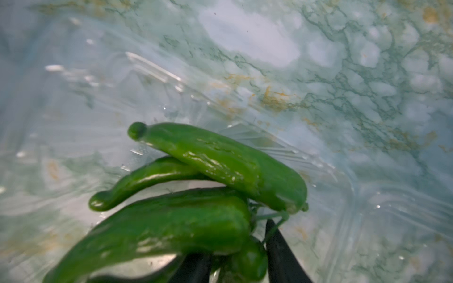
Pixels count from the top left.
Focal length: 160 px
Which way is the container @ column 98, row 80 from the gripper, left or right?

left

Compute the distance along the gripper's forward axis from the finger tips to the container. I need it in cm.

6.6cm

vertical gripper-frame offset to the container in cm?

up 7.1cm

